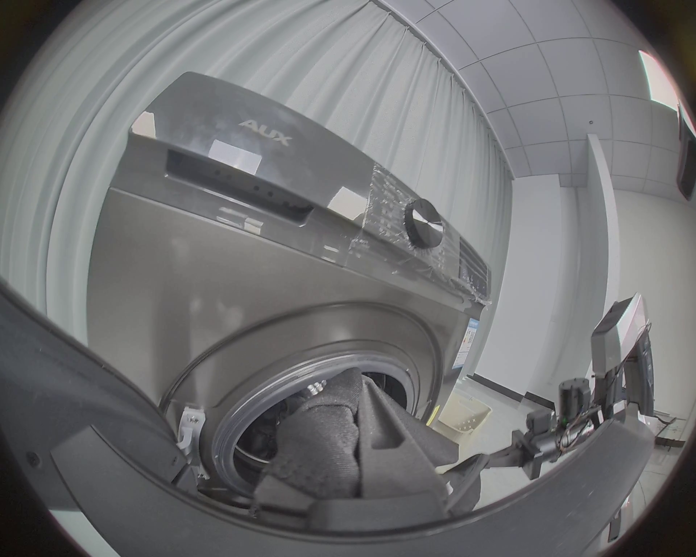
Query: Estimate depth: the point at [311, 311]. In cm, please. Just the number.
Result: 17.5
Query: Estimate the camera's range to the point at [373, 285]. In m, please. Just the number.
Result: 0.195
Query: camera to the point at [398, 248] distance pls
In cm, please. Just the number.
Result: 19.6
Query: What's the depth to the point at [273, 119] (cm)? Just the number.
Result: 12.3
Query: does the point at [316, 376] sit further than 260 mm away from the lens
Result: no
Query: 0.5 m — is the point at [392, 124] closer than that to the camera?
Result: no
